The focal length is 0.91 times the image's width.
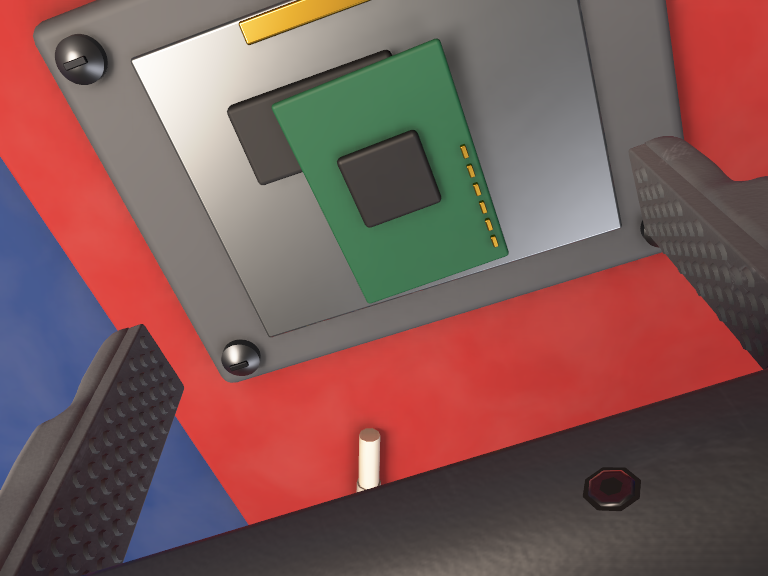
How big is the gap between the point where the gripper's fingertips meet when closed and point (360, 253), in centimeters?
11.5

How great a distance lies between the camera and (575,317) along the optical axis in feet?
1.025

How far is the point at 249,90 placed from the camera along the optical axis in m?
0.245

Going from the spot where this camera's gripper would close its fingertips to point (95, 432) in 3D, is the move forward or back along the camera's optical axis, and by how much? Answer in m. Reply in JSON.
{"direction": "back", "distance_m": 0.027}

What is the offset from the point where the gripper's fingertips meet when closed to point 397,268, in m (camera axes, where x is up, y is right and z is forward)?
(0.005, 0.004, 0.119)

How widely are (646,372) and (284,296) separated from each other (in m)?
0.172

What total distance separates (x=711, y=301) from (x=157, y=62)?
0.194 meters

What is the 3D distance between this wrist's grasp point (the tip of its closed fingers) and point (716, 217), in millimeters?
69

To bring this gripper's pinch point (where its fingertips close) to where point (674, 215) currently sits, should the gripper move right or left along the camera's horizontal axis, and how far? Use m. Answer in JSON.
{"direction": "right", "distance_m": 0.051}

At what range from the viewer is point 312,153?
0.805ft

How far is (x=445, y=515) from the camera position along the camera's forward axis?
0.063 metres

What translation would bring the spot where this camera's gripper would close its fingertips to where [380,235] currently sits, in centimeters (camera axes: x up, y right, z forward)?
(1.7, -0.2, 11.0)

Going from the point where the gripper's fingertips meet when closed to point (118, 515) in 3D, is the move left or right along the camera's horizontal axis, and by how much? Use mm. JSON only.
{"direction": "left", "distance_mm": 49}

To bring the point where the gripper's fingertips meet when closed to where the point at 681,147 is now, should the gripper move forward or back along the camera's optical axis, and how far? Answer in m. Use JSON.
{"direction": "back", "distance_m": 0.022}

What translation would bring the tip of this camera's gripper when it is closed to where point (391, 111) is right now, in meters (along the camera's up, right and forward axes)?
(0.057, 0.002, 0.083)

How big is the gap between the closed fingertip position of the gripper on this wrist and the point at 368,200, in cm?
10.1

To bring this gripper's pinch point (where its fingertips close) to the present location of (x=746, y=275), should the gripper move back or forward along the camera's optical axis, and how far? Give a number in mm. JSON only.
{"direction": "back", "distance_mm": 57}

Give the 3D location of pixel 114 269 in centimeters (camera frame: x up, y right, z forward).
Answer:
(0.8, -11.2, 29.3)

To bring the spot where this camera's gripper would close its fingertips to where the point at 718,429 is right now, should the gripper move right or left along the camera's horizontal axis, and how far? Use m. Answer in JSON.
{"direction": "right", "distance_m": 0.028}

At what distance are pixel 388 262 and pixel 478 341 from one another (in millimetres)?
68
